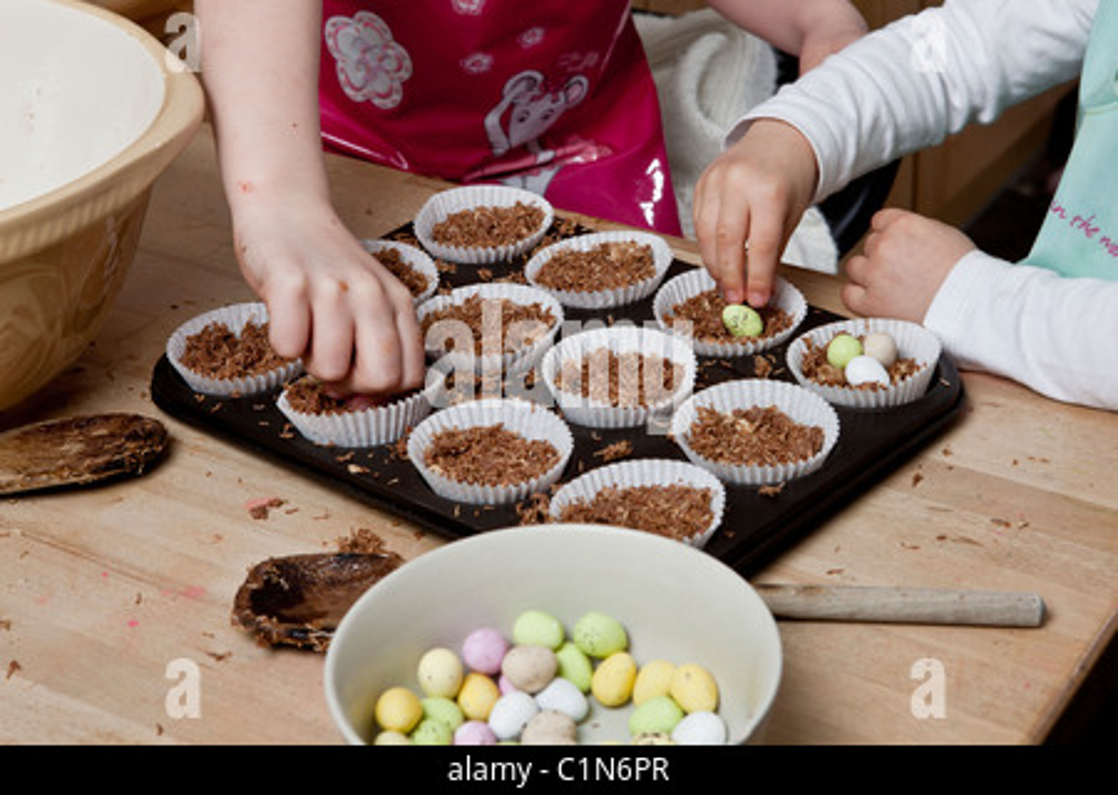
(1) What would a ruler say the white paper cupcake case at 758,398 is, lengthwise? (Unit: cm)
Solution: 7.5cm.
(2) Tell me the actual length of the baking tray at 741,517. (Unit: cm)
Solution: 33.5cm.
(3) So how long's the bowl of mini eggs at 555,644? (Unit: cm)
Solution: 16.3cm.
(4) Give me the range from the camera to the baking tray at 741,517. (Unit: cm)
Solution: 79.1cm.
